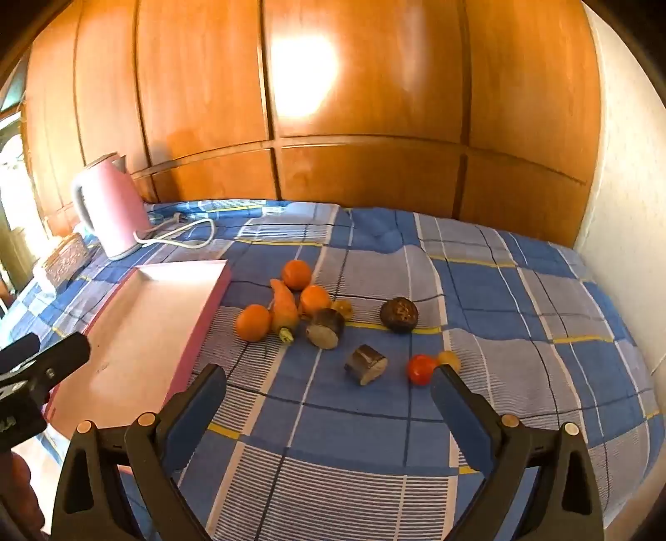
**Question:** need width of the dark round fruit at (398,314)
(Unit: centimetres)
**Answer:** 4.3 centimetres.

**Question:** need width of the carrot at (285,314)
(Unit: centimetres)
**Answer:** 2.9 centimetres.

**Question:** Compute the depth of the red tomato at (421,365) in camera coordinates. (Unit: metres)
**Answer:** 0.215 metres.

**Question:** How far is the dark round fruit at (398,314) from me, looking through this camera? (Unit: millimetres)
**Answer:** 268 millimetres.

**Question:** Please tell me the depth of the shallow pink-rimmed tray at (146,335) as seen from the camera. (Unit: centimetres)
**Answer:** 26.8 centimetres.

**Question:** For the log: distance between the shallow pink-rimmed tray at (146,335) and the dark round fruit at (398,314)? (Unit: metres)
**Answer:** 0.313 metres.

